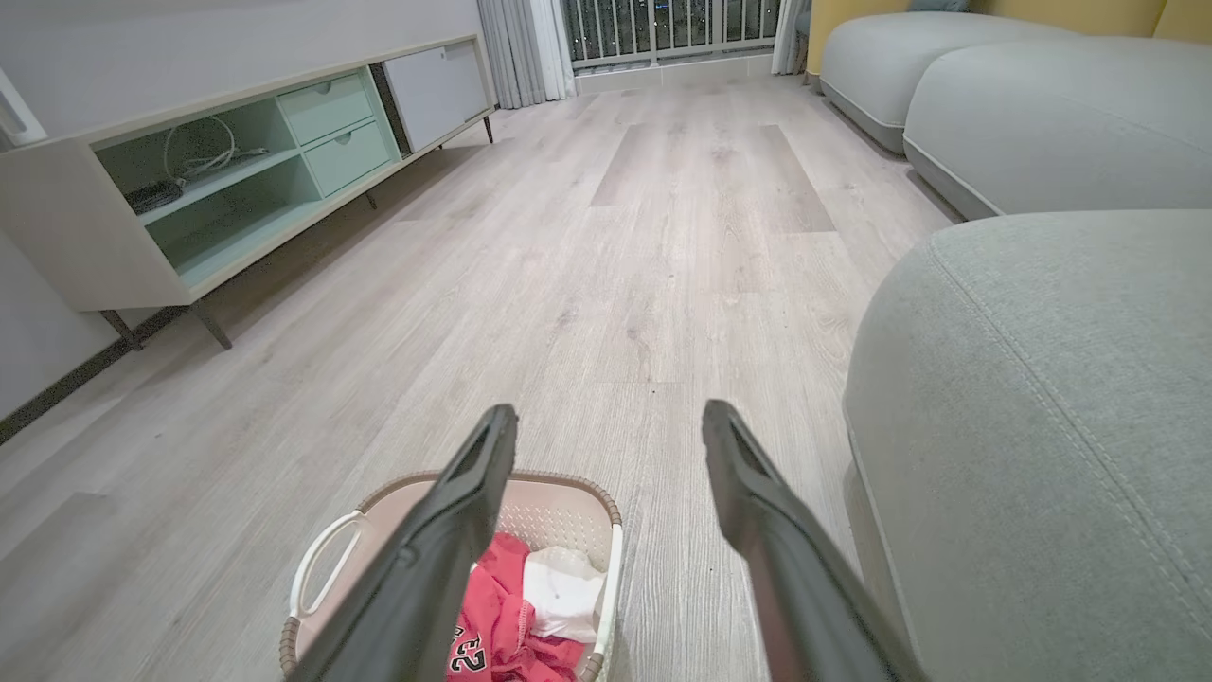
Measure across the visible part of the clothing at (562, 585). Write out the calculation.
Real span ~ 8.9 cm
Edge pixels: (555, 636), (567, 549)
Span in the image = sqrt((567 - 555)**2 + (636 - 549)**2) = 88 px
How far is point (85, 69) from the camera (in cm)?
108.1
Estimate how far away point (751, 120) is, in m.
2.41
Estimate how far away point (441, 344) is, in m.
1.07
